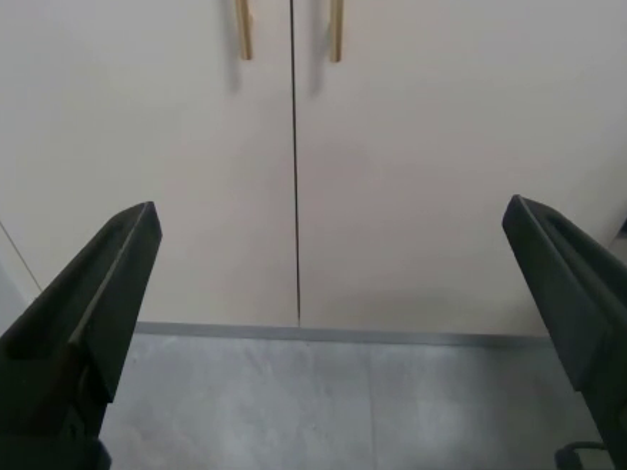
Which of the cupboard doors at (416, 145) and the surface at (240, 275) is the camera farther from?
Probably the surface at (240, 275).
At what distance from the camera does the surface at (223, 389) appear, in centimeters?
Approximately 72.2 centimeters.
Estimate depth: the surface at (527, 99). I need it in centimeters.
Estimated at 44.5 centimeters.
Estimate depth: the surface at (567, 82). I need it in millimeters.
Its depth is about 434 millimeters.
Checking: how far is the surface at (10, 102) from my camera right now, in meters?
0.436 meters from the camera.
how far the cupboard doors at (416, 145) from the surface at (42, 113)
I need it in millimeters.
approx 370 millimeters
